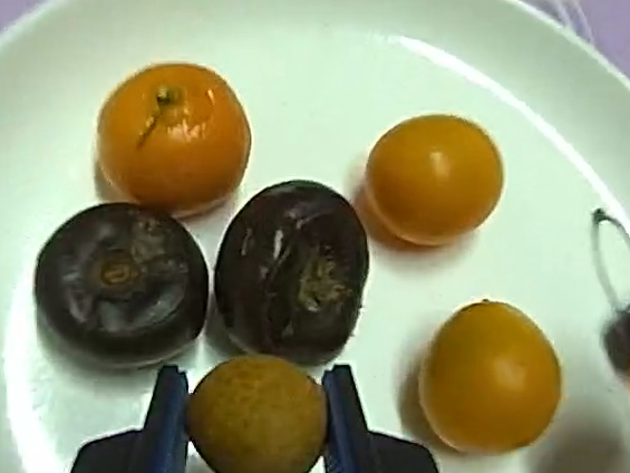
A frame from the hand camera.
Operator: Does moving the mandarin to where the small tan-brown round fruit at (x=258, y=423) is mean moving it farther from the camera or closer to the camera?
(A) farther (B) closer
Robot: (B)
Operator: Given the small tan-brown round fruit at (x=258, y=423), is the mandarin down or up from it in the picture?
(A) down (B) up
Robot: (B)
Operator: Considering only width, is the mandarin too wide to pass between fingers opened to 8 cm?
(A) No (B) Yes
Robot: (A)
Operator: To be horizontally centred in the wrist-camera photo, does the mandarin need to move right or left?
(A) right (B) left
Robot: (A)
